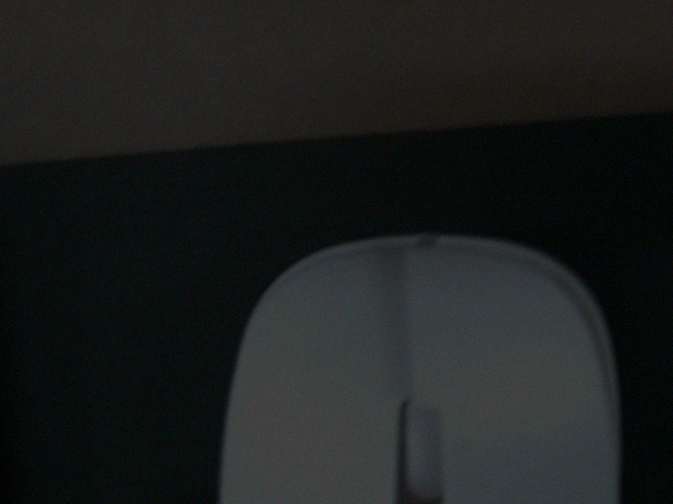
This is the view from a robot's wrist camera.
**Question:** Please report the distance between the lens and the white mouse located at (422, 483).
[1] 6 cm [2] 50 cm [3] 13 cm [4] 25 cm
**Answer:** 3

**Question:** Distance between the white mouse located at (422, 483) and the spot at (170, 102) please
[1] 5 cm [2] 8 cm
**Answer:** 2

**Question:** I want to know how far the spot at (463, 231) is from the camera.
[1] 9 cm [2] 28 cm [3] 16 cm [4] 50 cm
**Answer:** 3

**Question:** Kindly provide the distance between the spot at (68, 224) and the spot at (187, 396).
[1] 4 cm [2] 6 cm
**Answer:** 1

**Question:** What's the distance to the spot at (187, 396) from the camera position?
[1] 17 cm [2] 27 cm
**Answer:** 1

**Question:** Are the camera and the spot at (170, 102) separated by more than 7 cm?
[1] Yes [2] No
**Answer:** 1

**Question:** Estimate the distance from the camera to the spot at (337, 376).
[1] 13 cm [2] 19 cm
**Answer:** 1

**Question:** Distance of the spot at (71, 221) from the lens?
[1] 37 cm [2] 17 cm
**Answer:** 2

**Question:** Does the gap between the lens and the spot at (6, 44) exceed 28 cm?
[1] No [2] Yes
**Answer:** 1

